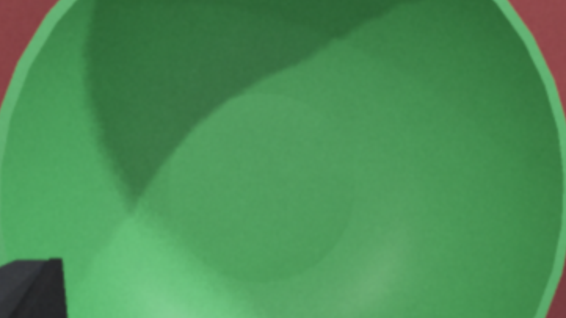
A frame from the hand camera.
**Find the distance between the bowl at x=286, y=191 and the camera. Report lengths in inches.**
Close to 10.5 in.

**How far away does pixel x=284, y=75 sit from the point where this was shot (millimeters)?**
About 264 mm from the camera.

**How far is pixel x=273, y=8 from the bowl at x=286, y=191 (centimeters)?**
About 6.1 cm, straight-line.

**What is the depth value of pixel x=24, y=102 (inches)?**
Somewhere near 8.0 in.

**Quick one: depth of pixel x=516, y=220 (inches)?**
Around 9.6 in.

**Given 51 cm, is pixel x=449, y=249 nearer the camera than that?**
Yes

